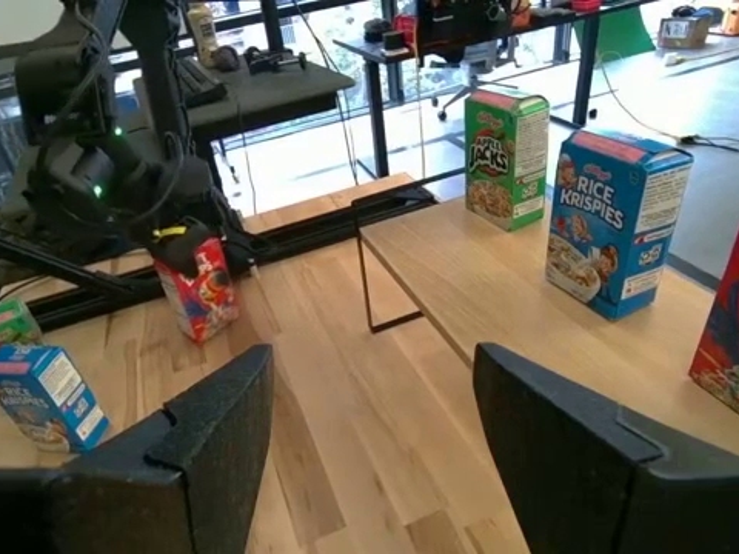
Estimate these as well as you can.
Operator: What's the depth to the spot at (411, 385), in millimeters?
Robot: 552 millimeters.
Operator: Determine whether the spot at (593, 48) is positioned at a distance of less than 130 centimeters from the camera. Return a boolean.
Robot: False
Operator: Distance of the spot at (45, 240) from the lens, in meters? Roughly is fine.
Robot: 0.97 meters.
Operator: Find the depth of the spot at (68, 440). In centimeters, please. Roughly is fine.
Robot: 50 centimeters.
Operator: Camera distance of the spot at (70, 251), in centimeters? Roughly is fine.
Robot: 93 centimeters.
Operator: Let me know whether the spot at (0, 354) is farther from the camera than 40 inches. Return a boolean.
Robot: False
